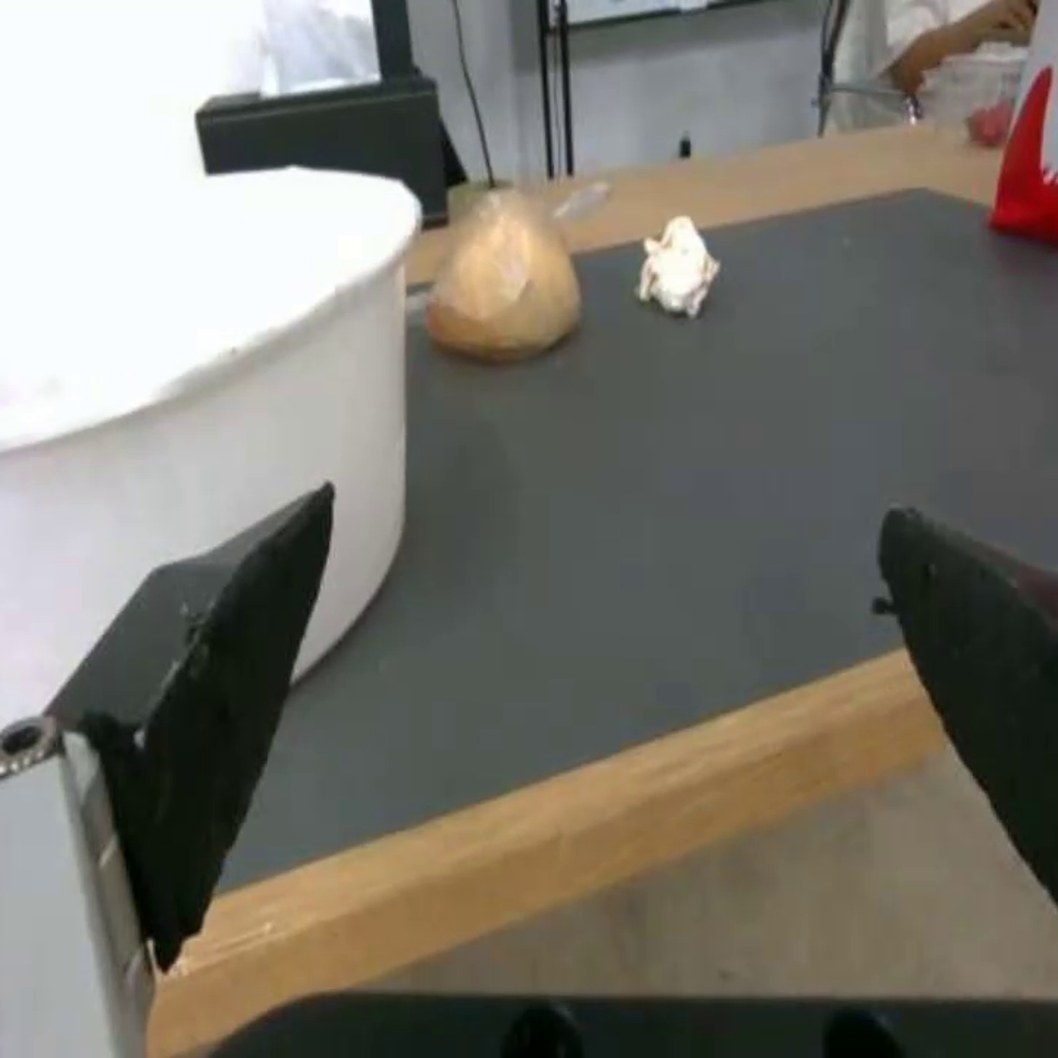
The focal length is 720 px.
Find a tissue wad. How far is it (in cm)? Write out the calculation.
Position in the image: (503, 303)
Opposite edges: (451, 254), (578, 320)
Size in pixels = √((578 − 451)² + (320 − 254)²) = 143 px
Actual size ≈ 7.7 cm
Distance from the camera = focal length × actual size / size in pixels = 720 × 7.7 / 143 = 38.8 cm
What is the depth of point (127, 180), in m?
0.692
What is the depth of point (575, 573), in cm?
25.8
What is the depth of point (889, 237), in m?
0.522
